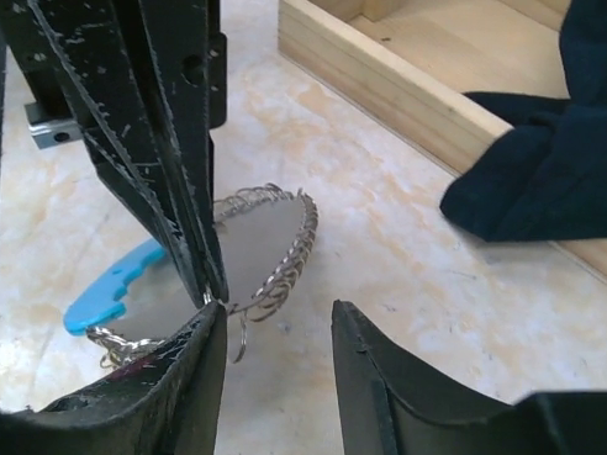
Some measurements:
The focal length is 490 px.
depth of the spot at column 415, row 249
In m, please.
0.322
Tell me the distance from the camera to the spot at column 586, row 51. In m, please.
0.323
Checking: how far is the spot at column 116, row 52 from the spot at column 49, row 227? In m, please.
0.215
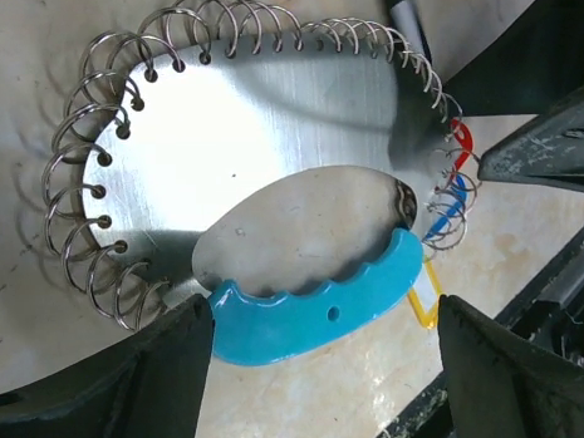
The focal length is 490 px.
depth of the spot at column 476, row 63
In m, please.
0.234
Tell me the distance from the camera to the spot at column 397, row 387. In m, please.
0.251
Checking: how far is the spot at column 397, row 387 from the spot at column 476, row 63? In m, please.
0.168
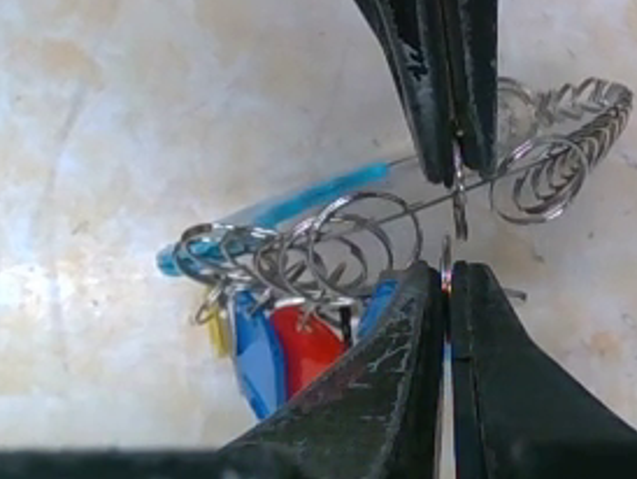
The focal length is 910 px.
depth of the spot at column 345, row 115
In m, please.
0.329
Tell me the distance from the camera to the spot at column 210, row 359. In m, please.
0.315
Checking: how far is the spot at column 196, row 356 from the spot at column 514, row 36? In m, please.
0.164
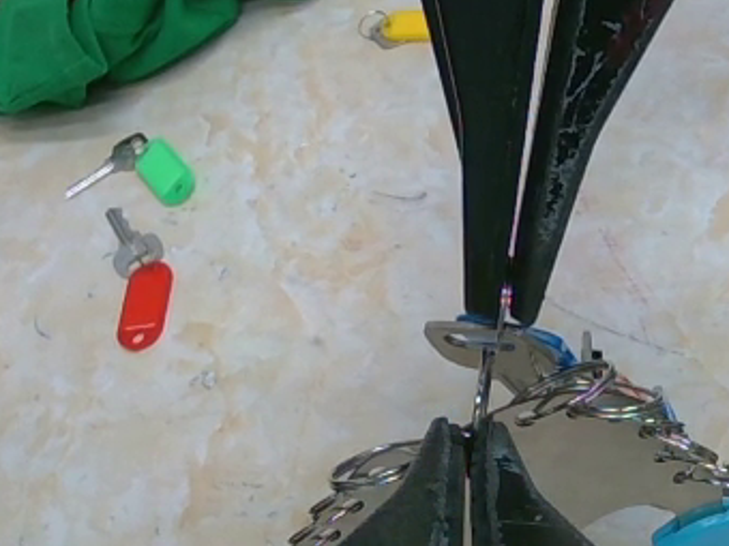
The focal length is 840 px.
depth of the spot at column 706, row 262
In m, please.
0.328
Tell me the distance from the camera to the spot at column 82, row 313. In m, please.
0.415
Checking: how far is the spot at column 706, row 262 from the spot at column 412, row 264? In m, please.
0.126
